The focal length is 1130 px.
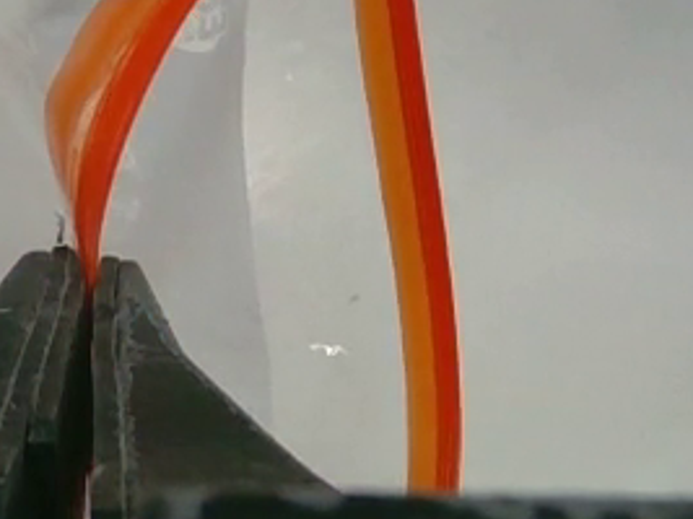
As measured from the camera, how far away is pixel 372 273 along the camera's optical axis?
423mm

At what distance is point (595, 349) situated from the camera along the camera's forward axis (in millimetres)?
456

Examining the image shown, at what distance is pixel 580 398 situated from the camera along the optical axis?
0.445m

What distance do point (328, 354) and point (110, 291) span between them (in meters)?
0.278

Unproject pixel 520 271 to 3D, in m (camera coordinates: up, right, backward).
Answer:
(-0.003, 0.064, -0.454)

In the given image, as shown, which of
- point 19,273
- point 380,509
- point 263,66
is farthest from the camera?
point 263,66

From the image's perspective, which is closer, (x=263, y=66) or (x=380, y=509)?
(x=380, y=509)

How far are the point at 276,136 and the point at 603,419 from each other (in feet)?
0.521

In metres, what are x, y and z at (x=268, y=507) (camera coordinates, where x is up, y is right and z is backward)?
(-0.007, -0.002, -0.035)

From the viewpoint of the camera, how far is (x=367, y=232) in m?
0.428

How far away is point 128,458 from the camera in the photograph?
83mm

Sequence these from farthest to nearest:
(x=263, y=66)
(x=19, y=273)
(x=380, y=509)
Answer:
(x=263, y=66), (x=19, y=273), (x=380, y=509)

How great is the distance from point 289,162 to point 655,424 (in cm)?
16.8

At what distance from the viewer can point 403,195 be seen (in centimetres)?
44.0

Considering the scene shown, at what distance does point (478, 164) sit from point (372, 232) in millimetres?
61

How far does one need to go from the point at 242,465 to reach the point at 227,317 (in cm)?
30.8

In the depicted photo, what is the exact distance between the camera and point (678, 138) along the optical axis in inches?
20.41

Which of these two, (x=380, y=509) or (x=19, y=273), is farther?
(x=19, y=273)

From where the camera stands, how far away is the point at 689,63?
1.765 ft

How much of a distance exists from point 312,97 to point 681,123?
177mm

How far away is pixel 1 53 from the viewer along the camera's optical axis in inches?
14.97

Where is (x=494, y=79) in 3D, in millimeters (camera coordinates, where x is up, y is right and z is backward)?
(76, 59, -484)
